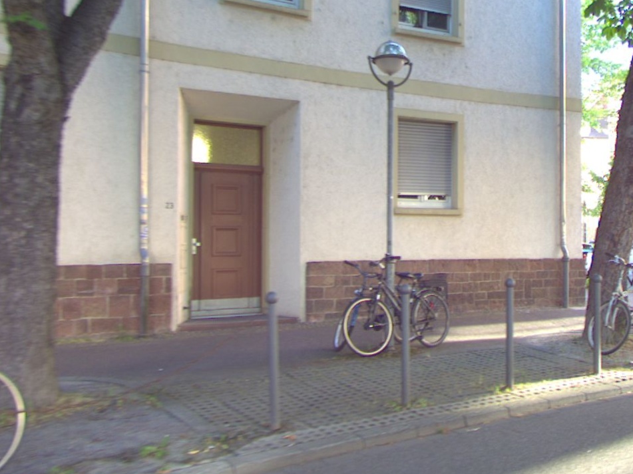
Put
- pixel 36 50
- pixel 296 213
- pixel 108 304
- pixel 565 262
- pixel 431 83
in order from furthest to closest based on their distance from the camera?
pixel 565 262
pixel 431 83
pixel 296 213
pixel 108 304
pixel 36 50

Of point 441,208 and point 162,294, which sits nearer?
point 162,294

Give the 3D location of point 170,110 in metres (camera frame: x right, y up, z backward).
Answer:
(-2.06, 1.76, -9.71)

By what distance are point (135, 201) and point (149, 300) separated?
4.36 ft

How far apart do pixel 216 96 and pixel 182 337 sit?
138 inches

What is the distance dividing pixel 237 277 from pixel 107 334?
2353 millimetres

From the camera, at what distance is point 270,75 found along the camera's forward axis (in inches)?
408

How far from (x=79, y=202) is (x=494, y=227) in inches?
277

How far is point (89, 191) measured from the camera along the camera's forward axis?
30.1 feet

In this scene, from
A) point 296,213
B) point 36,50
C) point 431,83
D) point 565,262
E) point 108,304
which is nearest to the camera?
point 36,50

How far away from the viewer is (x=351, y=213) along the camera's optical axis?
1093 centimetres

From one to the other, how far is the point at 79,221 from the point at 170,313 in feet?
5.64

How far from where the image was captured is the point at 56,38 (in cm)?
559

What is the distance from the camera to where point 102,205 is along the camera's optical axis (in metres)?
9.25

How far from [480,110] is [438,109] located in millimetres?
898

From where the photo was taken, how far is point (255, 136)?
456 inches

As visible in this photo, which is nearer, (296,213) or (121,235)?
(121,235)

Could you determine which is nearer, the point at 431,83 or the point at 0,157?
the point at 0,157

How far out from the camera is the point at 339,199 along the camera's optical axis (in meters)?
10.9

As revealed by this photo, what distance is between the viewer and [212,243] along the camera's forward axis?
10.7m

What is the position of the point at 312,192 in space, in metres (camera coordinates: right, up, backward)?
(-0.05, 0.69, -10.67)

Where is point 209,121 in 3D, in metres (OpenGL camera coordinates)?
(-1.69, 1.76, -10.72)

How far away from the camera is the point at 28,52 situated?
5322 mm
